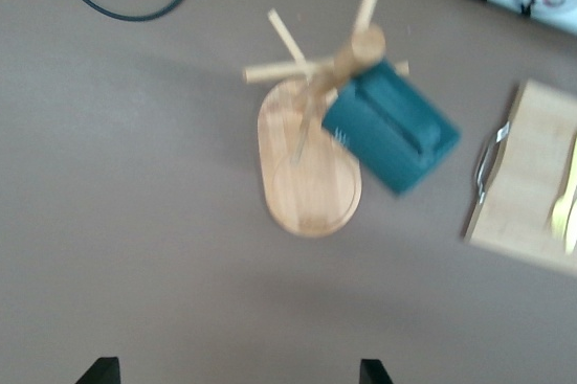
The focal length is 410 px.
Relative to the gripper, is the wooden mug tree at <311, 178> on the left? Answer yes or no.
no
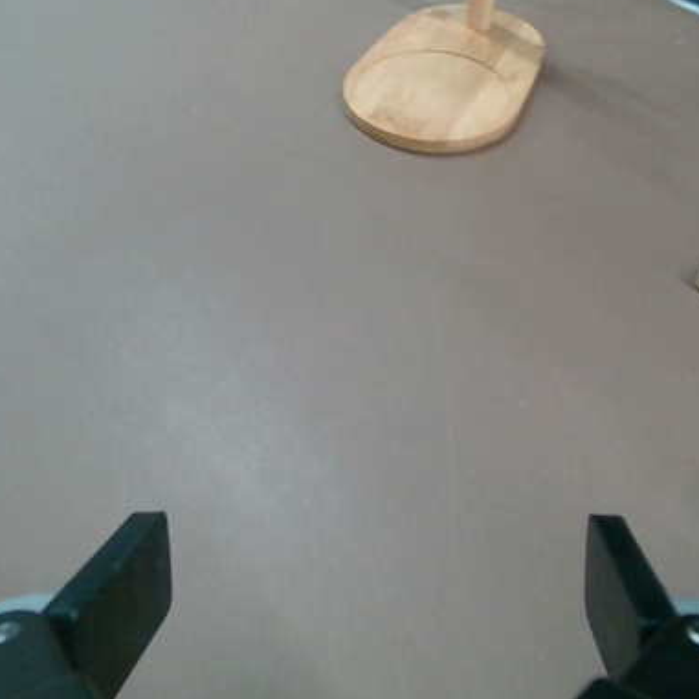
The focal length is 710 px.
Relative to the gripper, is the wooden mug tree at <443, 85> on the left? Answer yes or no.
no
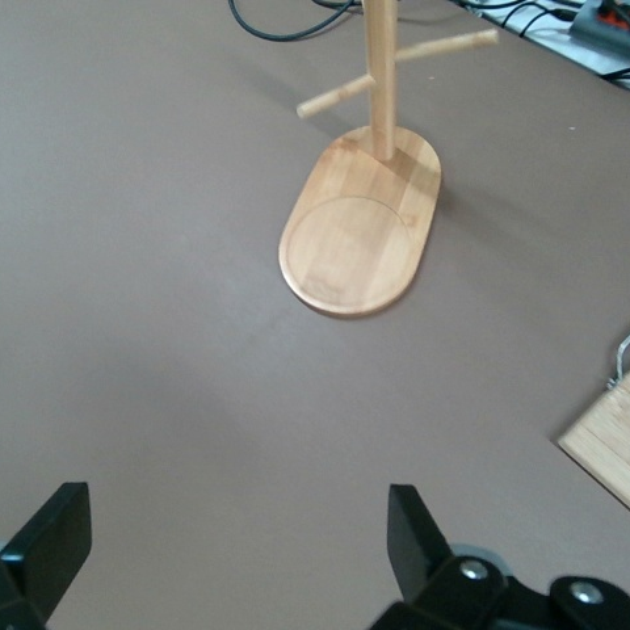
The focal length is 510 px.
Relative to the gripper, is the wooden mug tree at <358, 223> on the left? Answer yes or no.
no
